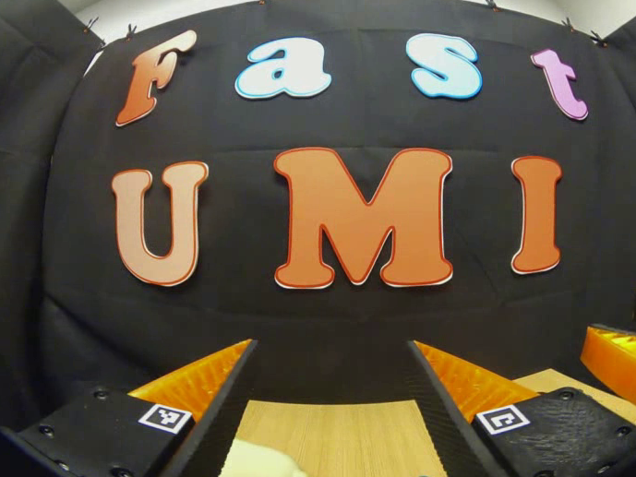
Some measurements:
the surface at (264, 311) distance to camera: 54.9 cm
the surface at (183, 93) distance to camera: 57.1 cm
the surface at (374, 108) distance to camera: 51.9 cm
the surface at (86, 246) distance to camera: 62.2 cm
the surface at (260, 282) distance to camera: 54.7 cm
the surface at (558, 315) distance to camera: 47.1 cm
